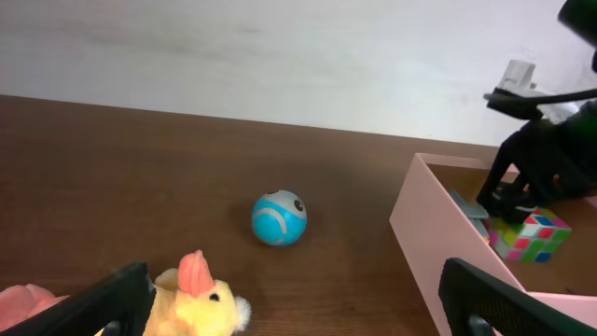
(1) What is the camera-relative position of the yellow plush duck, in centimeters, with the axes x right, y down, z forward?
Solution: -7.0, 9.6, 20.7
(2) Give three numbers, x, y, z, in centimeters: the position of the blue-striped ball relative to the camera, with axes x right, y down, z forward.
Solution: -2.1, 5.1, 29.7
